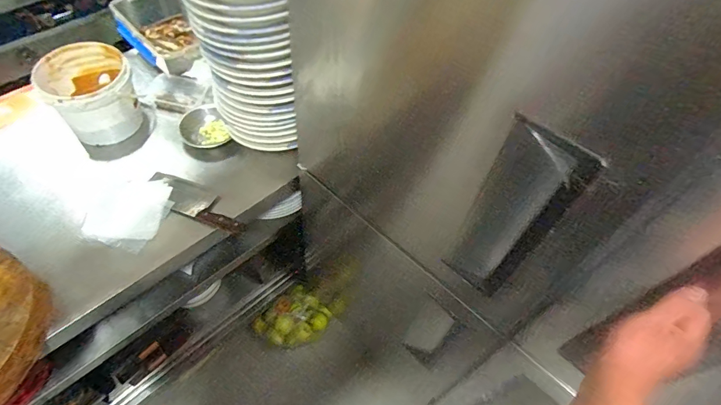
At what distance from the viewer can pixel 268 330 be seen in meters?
1.455

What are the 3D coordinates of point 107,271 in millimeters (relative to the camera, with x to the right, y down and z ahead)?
(-570, 155, 848)

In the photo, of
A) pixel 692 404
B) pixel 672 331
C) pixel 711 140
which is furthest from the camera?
pixel 692 404

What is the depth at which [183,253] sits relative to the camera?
2.901ft

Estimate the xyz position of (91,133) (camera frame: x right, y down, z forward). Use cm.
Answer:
(-70.0, -17.9, 99.0)

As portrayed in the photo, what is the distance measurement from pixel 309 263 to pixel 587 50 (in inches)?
49.65

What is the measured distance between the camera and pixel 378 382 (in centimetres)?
148.9

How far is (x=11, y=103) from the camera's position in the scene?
1010 millimetres

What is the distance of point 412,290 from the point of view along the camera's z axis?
155.6cm

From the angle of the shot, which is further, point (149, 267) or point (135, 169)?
point (135, 169)

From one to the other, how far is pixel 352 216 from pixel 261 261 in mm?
375

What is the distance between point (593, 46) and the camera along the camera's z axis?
1499 mm

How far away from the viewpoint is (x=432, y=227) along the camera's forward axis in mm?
1677

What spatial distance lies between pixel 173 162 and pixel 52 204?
0.317 m

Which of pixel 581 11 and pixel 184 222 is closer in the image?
pixel 184 222

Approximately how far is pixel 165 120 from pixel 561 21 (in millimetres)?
1392

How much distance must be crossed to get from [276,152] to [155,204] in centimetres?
32.8

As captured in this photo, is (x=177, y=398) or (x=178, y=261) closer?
(x=178, y=261)

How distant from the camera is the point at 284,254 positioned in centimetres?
143.6

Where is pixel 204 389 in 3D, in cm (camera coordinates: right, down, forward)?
(-55.2, 66.0, 133.4)

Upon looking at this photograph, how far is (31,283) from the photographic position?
73.9 centimetres

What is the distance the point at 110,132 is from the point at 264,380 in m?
0.998

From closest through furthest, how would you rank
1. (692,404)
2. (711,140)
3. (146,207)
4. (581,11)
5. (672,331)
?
(672,331) → (711,140) → (146,207) → (692,404) → (581,11)
